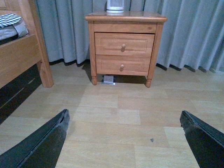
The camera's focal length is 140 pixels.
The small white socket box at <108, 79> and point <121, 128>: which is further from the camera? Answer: The small white socket box at <108, 79>
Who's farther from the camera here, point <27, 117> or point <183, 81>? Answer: Point <183, 81>
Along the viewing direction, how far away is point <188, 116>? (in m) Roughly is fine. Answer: Approx. 0.09 m
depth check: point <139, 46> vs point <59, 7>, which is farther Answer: Point <59, 7>
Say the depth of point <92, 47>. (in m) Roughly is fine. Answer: Approx. 0.89 m
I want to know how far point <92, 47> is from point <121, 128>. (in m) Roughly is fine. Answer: Approx. 0.52 m
